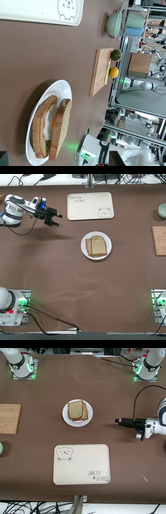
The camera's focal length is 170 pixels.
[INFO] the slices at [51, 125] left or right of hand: left
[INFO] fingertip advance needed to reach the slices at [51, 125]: 239 millimeters
